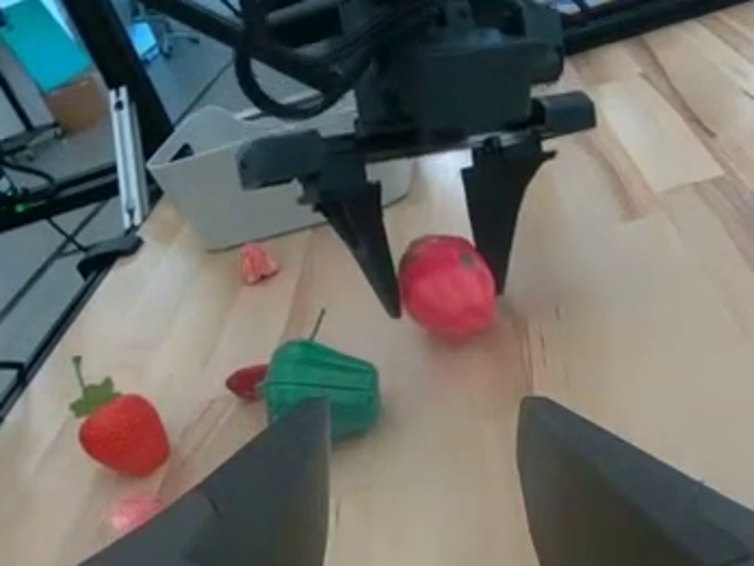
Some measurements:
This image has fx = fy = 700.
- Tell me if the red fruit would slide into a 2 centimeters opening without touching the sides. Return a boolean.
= false
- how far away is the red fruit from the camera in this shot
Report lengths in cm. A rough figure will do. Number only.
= 34
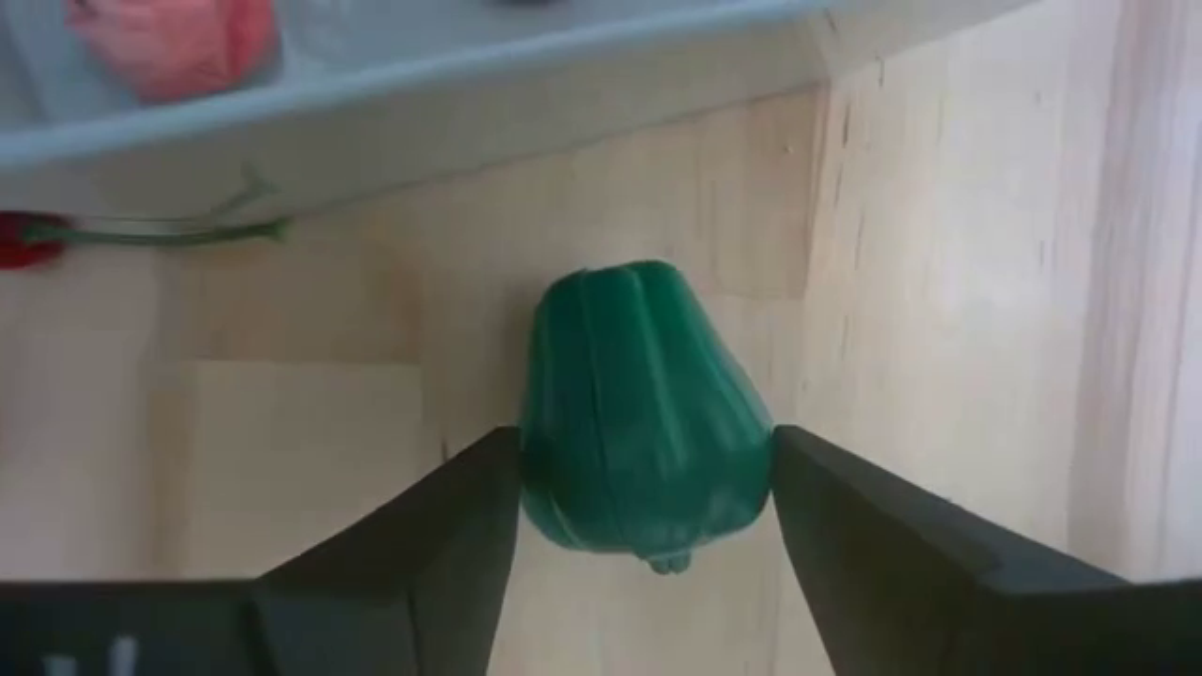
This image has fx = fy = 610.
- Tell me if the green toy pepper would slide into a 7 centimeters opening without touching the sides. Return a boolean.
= true
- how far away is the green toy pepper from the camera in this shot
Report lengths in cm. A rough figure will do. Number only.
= 10
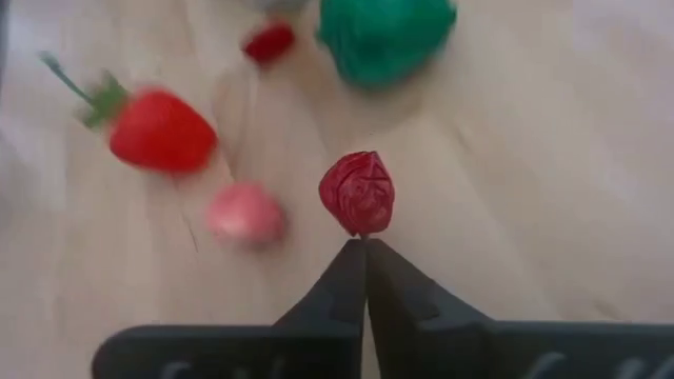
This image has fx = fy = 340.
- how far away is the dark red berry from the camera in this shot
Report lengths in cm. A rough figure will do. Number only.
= 10
